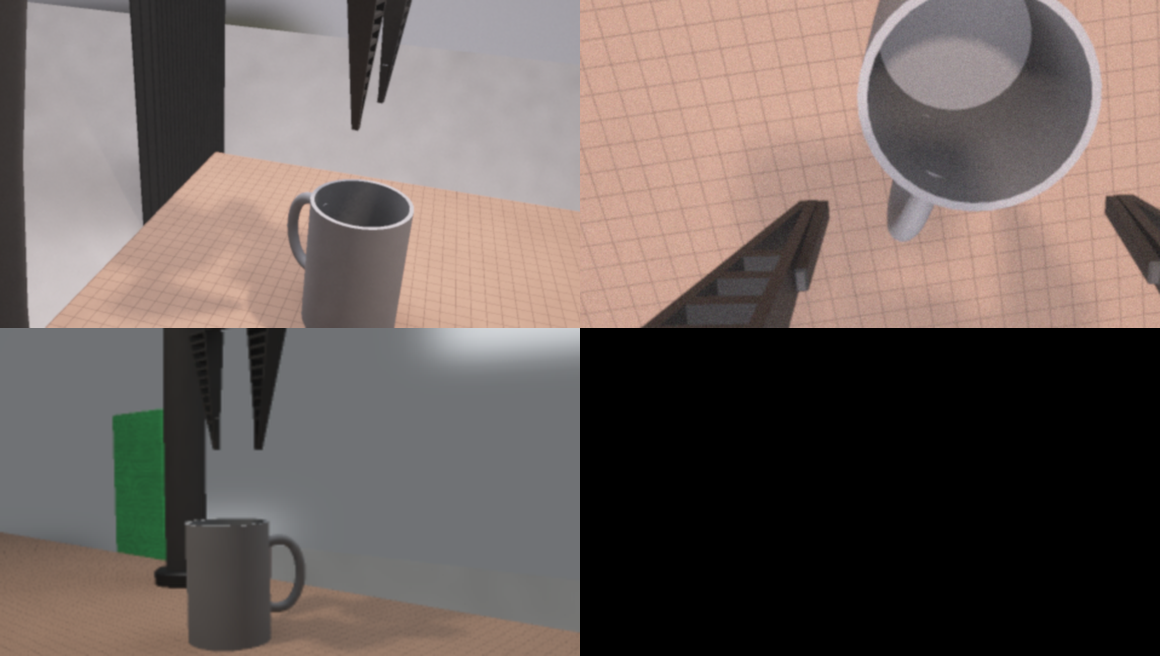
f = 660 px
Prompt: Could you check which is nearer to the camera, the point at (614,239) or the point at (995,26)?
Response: the point at (995,26)

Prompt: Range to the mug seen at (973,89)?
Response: approximately 0.316 metres

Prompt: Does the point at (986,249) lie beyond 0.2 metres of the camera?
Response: yes

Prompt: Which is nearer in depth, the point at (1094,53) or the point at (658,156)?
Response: the point at (1094,53)

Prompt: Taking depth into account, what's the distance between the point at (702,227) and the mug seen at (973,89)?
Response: approximately 0.158 metres

